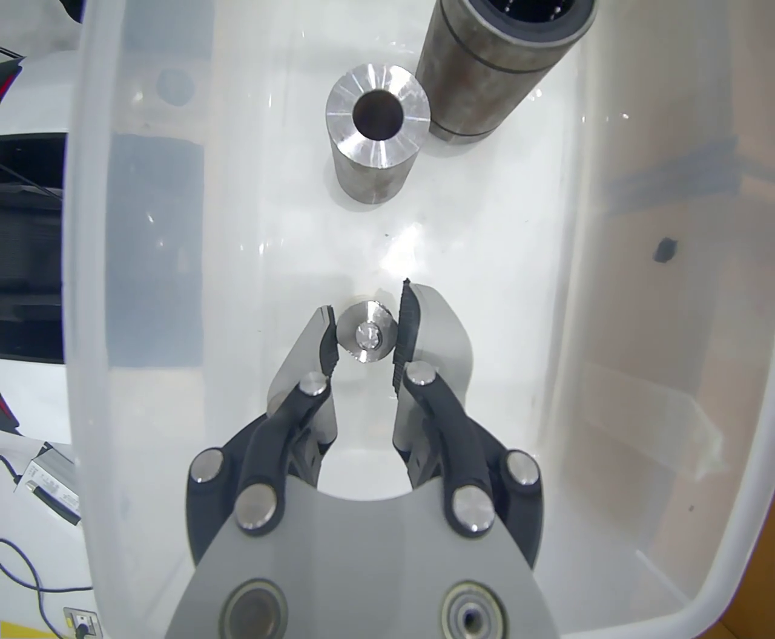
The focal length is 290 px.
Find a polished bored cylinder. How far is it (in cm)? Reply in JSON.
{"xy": [376, 146], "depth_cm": 10.3}
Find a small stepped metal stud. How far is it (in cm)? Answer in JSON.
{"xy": [366, 340], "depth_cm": 11.4}
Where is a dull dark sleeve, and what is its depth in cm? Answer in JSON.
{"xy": [490, 74], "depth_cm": 9.7}
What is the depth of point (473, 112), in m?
0.120
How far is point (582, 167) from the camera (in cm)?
15.3
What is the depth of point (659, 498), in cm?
10.2
